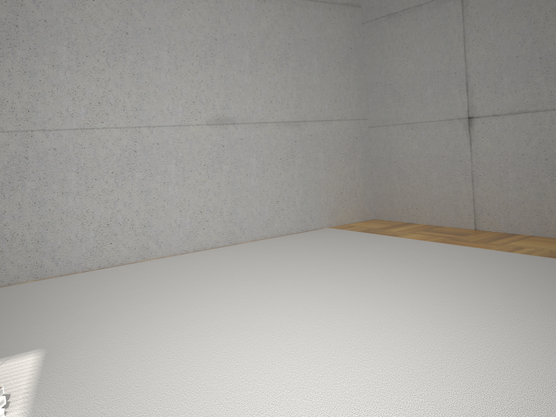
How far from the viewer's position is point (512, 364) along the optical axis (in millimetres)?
2237

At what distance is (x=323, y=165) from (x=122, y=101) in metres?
2.30

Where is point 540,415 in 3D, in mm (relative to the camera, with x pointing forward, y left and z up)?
(1837, -863, -675)

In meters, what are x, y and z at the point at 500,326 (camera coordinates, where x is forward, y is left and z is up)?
(2.66, -1.07, -0.57)

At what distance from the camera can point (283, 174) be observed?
5691 millimetres

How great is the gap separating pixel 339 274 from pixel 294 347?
1.39m

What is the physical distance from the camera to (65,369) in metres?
2.53

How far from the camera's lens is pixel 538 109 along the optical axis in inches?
181

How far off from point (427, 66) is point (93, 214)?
355 cm

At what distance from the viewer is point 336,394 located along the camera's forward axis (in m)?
2.10

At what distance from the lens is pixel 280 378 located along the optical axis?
2.27 metres

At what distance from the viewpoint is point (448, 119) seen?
5.37m

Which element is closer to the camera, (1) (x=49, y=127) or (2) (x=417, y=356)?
(2) (x=417, y=356)

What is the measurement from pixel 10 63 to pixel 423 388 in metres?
3.81

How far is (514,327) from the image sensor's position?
2.64m

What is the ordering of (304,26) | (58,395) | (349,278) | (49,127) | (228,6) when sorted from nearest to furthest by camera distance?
(58,395) < (349,278) < (49,127) < (228,6) < (304,26)

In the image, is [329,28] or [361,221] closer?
[329,28]

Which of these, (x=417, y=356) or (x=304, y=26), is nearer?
(x=417, y=356)

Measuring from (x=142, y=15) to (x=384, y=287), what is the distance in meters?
3.16

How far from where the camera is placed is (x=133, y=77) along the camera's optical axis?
4.73 metres

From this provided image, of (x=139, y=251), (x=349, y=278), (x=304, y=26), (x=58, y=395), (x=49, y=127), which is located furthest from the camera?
(x=304, y=26)

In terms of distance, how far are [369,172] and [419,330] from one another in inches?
151

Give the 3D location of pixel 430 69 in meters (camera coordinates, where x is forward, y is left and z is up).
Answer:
(5.47, -1.58, 1.43)
